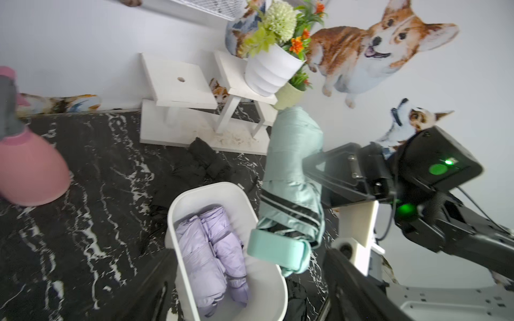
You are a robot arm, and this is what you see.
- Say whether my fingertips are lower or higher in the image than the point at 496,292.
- higher
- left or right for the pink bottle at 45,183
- left
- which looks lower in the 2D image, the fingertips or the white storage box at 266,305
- the white storage box at 266,305
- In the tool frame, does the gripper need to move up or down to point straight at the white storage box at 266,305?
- down
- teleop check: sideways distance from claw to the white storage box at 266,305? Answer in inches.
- right by 1.1 inches
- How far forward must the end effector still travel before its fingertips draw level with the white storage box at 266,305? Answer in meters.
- 0.116 meters
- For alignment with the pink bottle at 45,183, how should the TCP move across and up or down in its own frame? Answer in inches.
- left by 13.2 inches / down by 3.2 inches
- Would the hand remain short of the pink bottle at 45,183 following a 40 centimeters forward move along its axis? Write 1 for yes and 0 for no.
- 0
